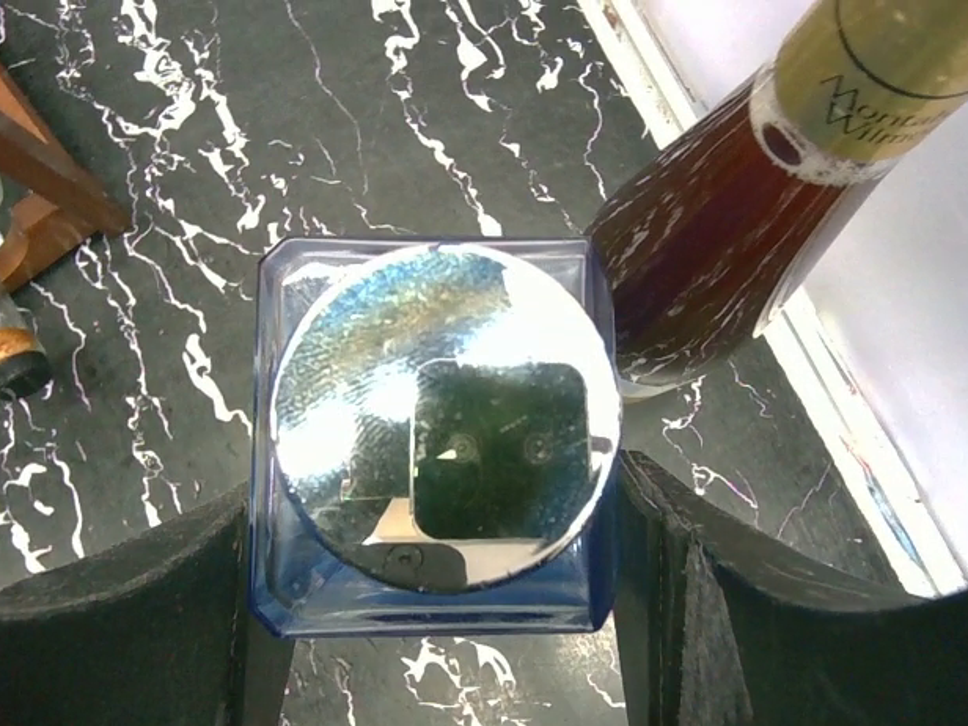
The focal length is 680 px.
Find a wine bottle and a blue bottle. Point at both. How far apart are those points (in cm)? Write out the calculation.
Wine bottle: pixel (715, 228), depth ≈ 16.1 cm
Blue bottle: pixel (439, 404), depth ≈ 9.9 cm
Difference in the image plane ≈ 7.2 cm
Depth difference = 16.1 - 9.9 = 6.2 cm
Distance = √(difference in the image plane² + depth difference²) = √(7.2² + 6.2²) = 9.5 cm
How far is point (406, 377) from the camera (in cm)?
9.9
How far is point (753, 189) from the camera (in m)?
0.14
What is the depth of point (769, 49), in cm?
35.1
